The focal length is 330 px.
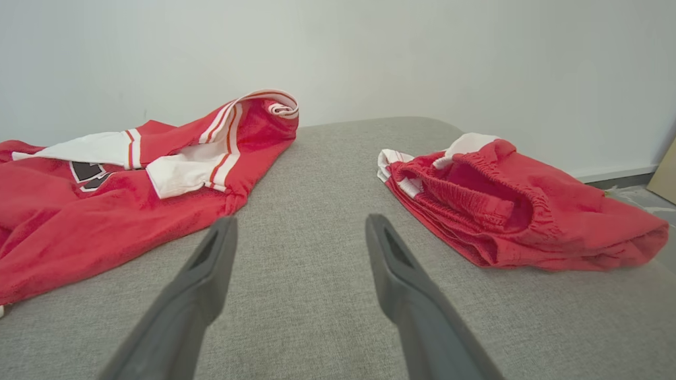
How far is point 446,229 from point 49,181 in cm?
33.9

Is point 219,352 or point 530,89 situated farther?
point 530,89

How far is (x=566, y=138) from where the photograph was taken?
2.672 feet

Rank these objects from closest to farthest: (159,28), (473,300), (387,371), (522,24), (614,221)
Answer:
1. (387,371)
2. (473,300)
3. (614,221)
4. (159,28)
5. (522,24)

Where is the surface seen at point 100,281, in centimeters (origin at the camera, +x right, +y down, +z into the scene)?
(-16.2, 6.2, 20.3)

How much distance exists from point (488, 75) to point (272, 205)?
23.52 inches

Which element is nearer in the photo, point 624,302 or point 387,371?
point 387,371

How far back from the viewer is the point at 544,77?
2.374 feet

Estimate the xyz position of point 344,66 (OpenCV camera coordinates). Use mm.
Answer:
(11, -227, 617)

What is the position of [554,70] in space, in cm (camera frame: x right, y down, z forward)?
(45.4, -24.8, 72.0)

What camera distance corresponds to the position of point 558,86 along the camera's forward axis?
74.1cm

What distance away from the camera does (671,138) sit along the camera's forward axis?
900 mm

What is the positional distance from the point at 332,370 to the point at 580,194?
0.241 metres

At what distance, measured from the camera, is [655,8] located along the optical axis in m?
0.706

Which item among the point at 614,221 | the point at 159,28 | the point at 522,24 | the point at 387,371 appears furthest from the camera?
the point at 522,24

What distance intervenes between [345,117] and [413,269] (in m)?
0.599

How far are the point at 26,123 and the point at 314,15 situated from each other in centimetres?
53.9

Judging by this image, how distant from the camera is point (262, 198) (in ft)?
0.955

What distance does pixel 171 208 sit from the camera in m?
0.266

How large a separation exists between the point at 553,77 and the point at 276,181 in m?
0.696

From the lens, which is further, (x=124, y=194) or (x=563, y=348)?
(x=124, y=194)

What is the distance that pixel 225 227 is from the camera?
0.330 feet

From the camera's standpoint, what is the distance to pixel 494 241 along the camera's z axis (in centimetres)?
22.2
